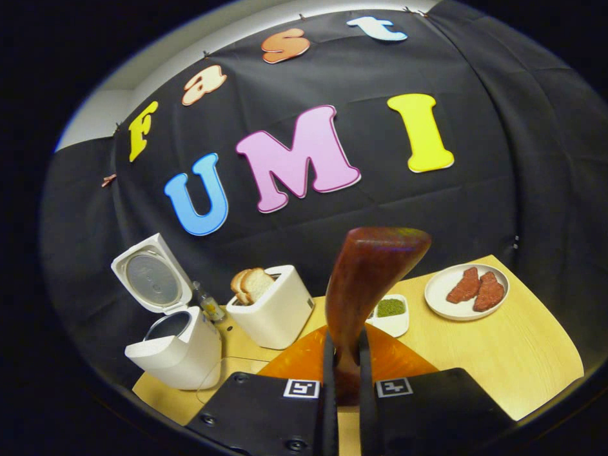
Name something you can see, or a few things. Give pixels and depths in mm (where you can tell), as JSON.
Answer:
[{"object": "wooden tabletop", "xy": [498, 362]}, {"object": "white toaster", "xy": [272, 307], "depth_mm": 423}, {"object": "small bottle", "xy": [209, 306], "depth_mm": 682}, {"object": "cooker", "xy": [176, 350]}, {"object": "spoon", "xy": [366, 286], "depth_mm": 79}]

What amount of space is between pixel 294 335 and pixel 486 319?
0.434m

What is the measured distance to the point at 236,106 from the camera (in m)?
0.629

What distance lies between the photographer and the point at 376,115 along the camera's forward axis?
0.519 metres

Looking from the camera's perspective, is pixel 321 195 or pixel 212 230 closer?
pixel 321 195

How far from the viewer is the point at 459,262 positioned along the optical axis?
0.567m

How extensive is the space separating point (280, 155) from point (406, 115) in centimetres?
42.8

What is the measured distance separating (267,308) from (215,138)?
701 millimetres

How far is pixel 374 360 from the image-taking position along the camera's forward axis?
0.272 ft

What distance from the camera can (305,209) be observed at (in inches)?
26.08

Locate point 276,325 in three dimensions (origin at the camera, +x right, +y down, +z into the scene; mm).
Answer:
(-71, 245, 417)

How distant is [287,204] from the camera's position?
0.676 meters

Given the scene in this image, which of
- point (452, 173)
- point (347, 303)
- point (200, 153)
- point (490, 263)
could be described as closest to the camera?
point (347, 303)

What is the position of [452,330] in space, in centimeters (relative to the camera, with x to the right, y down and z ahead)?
(27.2, 22.7, 27.1)

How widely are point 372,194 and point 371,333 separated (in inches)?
21.31

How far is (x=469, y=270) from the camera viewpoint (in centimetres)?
38.4

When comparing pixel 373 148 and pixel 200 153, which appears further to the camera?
pixel 200 153

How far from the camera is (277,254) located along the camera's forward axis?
2.432 ft
